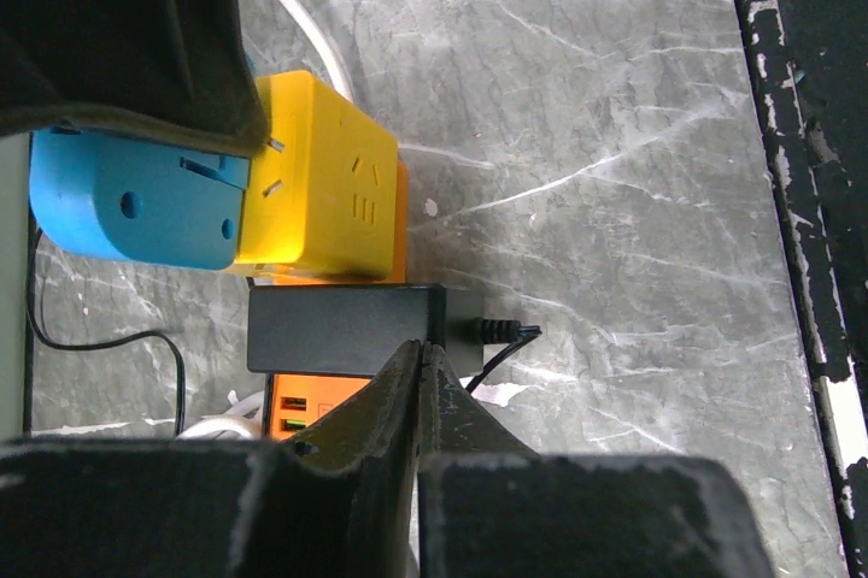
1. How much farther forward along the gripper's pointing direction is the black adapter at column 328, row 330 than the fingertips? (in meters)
0.014 m.
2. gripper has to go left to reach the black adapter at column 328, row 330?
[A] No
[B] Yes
B
